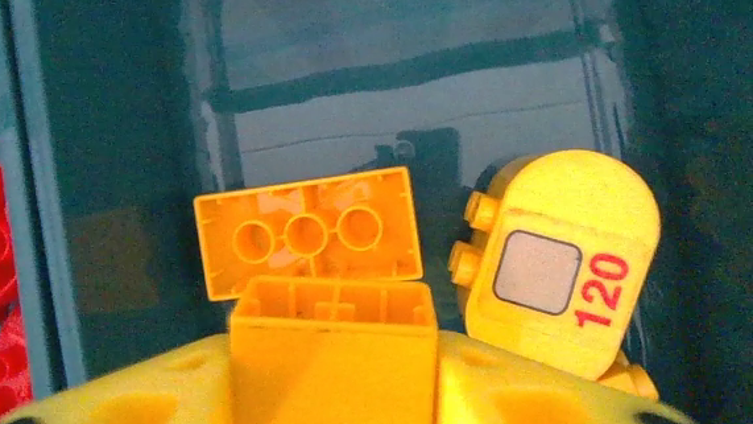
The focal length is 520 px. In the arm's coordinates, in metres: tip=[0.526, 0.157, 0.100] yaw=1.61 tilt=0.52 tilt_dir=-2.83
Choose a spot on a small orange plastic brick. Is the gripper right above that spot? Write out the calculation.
Small orange plastic brick: at (331, 369)
Where the gripper would land: (333, 361)
Offset right in the image ~ 0.002 m
Offset up in the image ~ 0.003 m
Image right, in the arm's axes = (cos(yaw), sin(yaw)) = (cos(1.61), sin(1.61)) = (-0.039, 0.999)
Image up, in the arm's axes = (-sin(yaw), cos(yaw)) = (-0.999, -0.039)
Move = offset right * image right + offset up * image up = 0.002 * (-0.039, 0.999) + 0.003 * (-0.999, -0.039) = (-0.003, 0.002) m
New position = tip + move = (0.526, 0.157) + (-0.003, 0.002) = (0.523, 0.159) m
Distance to move = sqrt((-0.003)**2 + 0.002**2) = 0.004 m
Lined up (within 0.02 m)? 0.004 < 0.02, so yes
